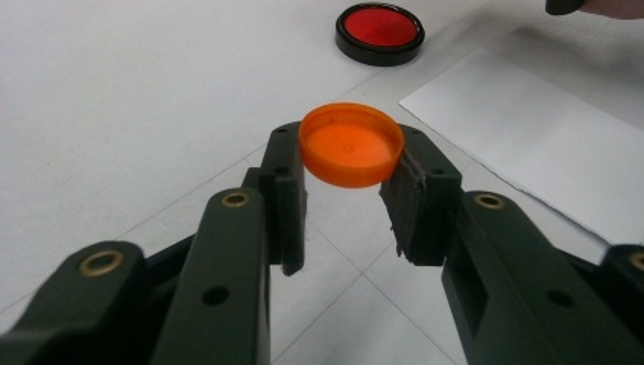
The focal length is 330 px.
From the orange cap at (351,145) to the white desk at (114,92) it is 18.8 cm.
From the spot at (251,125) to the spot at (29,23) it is 20.6 cm.
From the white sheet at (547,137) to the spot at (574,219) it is 6.2 cm.
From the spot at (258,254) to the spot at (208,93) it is 18.5 cm.
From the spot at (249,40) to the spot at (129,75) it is 9.0 cm.
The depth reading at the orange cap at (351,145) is 10.6 cm.
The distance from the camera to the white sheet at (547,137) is 21.2 cm.
